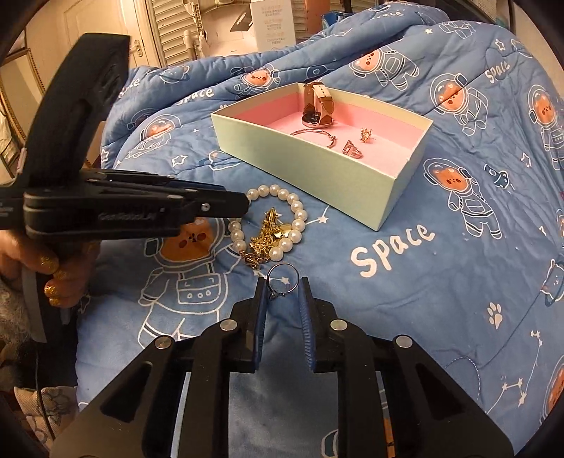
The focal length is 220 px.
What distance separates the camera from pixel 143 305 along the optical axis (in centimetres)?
12.0

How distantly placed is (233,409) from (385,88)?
411 mm

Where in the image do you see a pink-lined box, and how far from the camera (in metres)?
(310,158), 0.150 metres

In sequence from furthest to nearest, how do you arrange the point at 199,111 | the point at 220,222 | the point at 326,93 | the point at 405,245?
the point at 199,111, the point at 326,93, the point at 220,222, the point at 405,245

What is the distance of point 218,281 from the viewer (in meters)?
0.13

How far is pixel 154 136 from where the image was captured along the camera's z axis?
0.27m

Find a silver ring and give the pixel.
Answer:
(282, 279)

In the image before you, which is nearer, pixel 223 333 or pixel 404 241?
pixel 223 333

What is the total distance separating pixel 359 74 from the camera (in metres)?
0.27

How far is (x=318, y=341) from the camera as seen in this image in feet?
0.24

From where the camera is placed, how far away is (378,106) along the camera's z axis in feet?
0.69

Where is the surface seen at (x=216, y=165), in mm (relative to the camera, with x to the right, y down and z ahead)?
(-71, -67, 222)

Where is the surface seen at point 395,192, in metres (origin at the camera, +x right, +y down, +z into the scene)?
(0.079, -0.024, 0.134)

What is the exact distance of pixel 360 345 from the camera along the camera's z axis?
2.61 inches

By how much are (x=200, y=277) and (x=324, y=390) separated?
0.10 meters

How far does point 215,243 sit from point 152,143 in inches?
8.77

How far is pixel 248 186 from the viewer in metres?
0.19

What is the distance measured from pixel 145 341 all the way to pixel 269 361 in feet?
0.26

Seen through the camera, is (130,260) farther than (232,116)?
No
